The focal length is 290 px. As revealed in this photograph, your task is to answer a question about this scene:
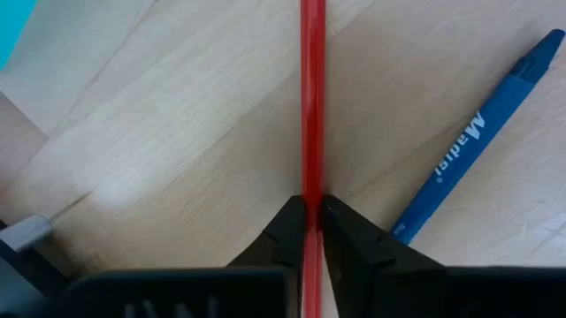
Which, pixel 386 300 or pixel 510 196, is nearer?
pixel 386 300

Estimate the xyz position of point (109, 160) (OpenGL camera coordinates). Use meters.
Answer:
(-0.072, 0.001, -0.115)

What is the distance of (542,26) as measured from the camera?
0.250 feet

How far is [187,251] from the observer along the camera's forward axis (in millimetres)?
125

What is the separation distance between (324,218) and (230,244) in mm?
48

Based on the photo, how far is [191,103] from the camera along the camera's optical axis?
0.101m

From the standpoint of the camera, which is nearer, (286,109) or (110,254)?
(286,109)

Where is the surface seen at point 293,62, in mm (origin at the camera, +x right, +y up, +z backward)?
(2, 32, -90)

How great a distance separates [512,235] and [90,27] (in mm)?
162

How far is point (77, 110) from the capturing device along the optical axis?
0.110 metres

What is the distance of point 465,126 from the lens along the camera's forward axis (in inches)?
3.47

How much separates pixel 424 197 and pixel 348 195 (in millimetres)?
25

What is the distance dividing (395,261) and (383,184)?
0.139ft

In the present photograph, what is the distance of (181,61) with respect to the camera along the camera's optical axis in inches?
3.79

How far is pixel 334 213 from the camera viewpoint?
88 millimetres

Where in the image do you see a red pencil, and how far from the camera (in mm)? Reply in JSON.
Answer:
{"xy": [311, 106], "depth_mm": 92}

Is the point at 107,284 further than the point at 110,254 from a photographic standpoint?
No

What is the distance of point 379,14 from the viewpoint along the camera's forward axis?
0.268 ft
